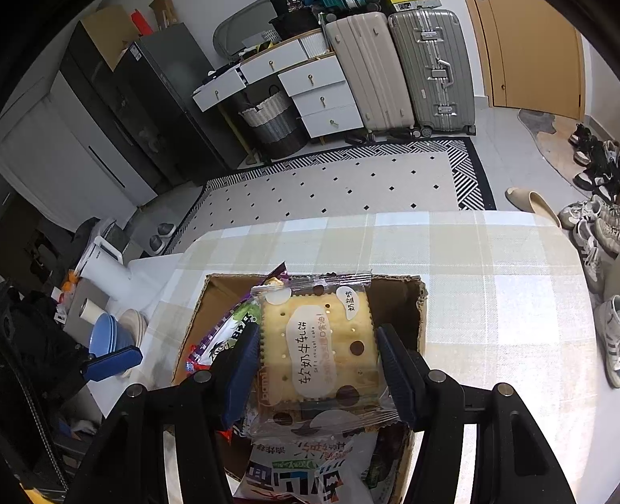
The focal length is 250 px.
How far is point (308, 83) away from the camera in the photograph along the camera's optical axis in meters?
1.227

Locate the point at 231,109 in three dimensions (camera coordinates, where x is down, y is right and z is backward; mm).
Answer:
(-1090, -596, -1572)

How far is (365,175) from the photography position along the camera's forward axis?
1.259m

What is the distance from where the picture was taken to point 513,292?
7.68 inches

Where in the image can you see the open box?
(420,307)

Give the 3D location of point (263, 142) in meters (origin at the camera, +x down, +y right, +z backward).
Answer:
(-0.816, -0.345, -1.678)

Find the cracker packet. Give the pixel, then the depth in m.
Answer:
[318, 351], 0.108 m

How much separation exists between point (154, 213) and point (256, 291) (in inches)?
112.81

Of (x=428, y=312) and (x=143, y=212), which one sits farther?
(x=143, y=212)

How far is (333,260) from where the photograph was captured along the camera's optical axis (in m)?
0.323

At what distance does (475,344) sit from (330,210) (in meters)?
1.053

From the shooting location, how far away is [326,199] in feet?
4.138

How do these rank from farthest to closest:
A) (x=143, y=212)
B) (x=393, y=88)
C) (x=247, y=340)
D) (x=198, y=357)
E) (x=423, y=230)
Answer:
(x=143, y=212)
(x=393, y=88)
(x=423, y=230)
(x=198, y=357)
(x=247, y=340)

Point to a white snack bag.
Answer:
(308, 471)

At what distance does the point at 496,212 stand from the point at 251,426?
1.170 ft

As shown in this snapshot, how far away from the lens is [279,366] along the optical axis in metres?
0.106

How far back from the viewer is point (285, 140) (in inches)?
65.05

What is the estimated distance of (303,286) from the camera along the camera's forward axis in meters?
0.136

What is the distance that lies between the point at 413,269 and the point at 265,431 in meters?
0.234

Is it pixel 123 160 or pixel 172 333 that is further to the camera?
pixel 123 160
